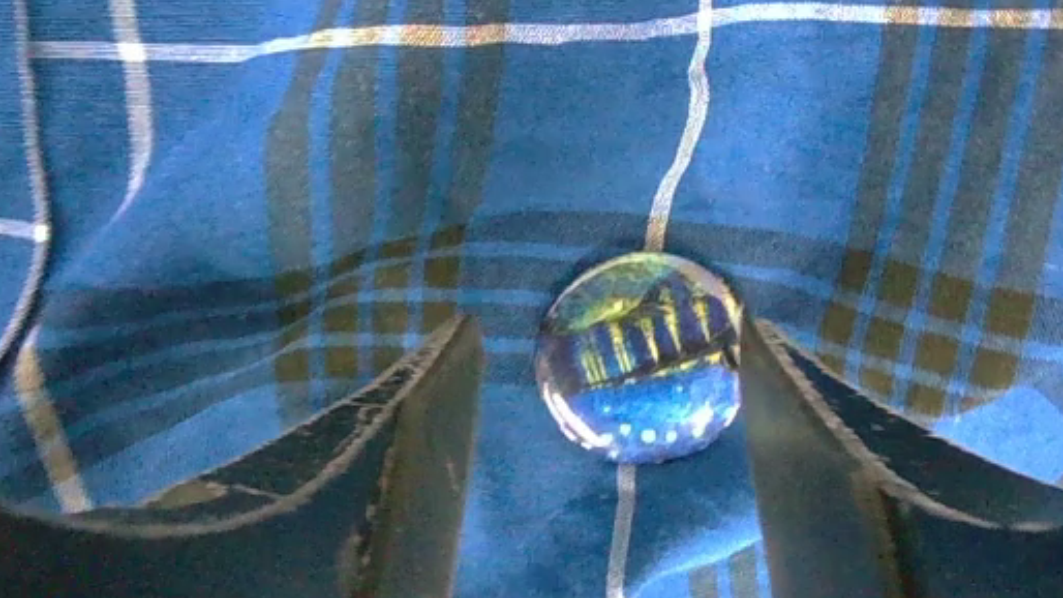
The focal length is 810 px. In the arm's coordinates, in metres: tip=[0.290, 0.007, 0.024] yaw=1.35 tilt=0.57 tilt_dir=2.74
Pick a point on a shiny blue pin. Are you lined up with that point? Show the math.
Shiny blue pin: at (638, 338)
Going straight down, the gripper lands at: (607, 333)
Gap right in the image ≈ 0.006 m
Gap up in the image ≈ -0.002 m
Image right, in the arm's axes = (cos(yaw), sin(yaw)) = (cos(1.35), sin(1.35)) = (0.219, 0.976)
Image up, in the arm's axes = (-sin(yaw), cos(yaw)) = (-0.976, 0.219)
Move = gap right · image right + gap up · image up = 0.006 · (0.219, 0.976) + (-0.002) · (-0.976, 0.219) = (0.003, 0.005) m
Goal = tip + move = (0.290, 0.007) + (0.003, 0.005) = (0.293, 0.012) m
Distance to move = √(0.003² + 0.005²) = 0.006 m
Lined up (within 0.02 m)? 0.006 < 0.02, so yes
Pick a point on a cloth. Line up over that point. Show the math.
Cloth: at (367, 27)
Going straight down, the gripper lands at: (607, 333)
Gap right in the image ≈ -0.038 m
Gap up in the image ≈ 0.056 m
Image right, in the arm's axes = (cos(yaw), sin(yaw)) = (cos(1.35), sin(1.35)) = (0.219, 0.976)
Image up, in the arm's axes = (-sin(yaw), cos(yaw)) = (-0.976, 0.219)
Move = gap right · image right + gap up · image up = -0.038 · (0.219, 0.976) + 0.056 · (-0.976, 0.219) = (-0.063, -0.025) m
Goal = tip + move = (0.290, 0.007) + (-0.063, -0.025) = (0.227, -0.018) m
Distance to move = √((-0.063)² + (-0.025)²) = 0.068 m
Already lined up (within 0.02 m)? 0.068 ≥ 0.02, so no
